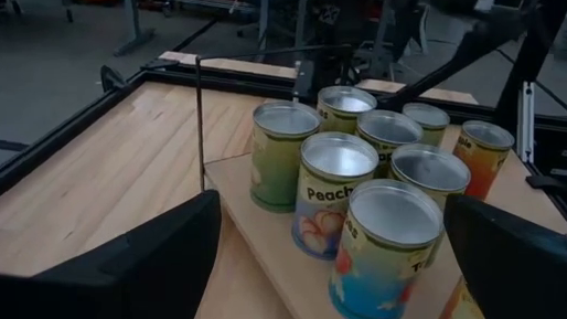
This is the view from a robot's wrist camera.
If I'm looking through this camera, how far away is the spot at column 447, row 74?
~628 mm.
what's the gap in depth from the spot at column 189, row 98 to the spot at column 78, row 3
~3873 mm.
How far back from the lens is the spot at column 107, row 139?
~541 mm.
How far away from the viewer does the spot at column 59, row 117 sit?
~2326 mm.
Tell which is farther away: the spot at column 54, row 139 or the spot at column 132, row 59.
The spot at column 132, row 59.
